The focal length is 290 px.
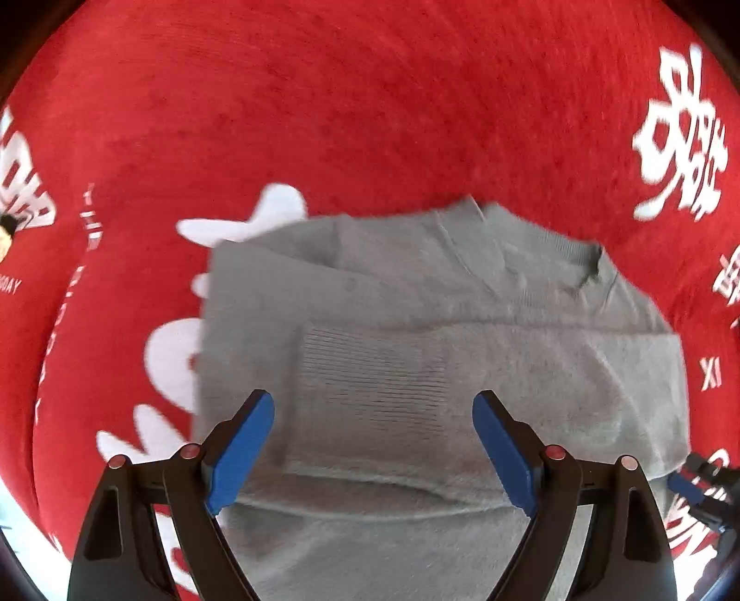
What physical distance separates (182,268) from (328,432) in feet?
0.466

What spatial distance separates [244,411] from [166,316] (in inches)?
4.16

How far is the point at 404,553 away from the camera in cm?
10.6

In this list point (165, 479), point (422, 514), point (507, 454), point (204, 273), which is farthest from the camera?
point (204, 273)

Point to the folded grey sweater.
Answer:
(416, 323)

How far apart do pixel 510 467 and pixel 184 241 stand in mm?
225

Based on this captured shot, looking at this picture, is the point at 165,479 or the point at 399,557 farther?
the point at 399,557

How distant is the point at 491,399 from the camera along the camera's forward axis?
4.02 inches

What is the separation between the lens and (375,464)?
0.395 feet

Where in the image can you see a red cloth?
(323, 115)

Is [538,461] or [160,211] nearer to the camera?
[538,461]

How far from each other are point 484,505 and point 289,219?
0.671ft

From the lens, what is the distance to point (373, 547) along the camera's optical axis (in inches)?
4.17

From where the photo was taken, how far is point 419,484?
11.6 centimetres

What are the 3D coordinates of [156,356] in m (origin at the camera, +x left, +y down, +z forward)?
(0.135, 0.026, 0.139)

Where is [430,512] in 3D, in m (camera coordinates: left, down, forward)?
(-0.028, 0.094, 0.110)

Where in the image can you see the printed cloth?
(370, 115)

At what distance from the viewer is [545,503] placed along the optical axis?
49mm

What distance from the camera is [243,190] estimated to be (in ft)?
0.547

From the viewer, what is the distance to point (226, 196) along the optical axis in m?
0.166
